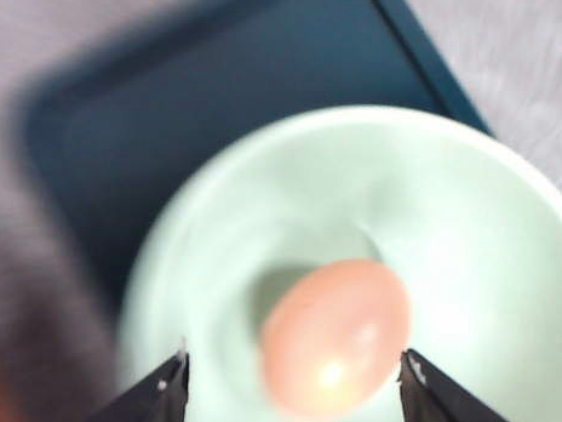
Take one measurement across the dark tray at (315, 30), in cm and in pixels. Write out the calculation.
Real span ~ 16.1 cm
Opposite edges: (55, 203), (421, 27)
Span in pixels = sqrt((421 - 55)**2 + (203 - 27)**2) = 406 px
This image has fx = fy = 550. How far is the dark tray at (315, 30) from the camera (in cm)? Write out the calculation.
Distance from the camera = focal length * real span / span in pixels = 550 * 16.1 / 406 = 21.8 cm
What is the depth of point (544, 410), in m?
0.17
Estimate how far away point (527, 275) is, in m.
0.18
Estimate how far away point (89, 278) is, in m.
0.20
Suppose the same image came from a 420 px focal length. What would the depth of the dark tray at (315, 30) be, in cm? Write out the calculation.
Distance from the camera = focal length * real span / span in pixels = 420 * 16.1 / 406 = 16.7 cm
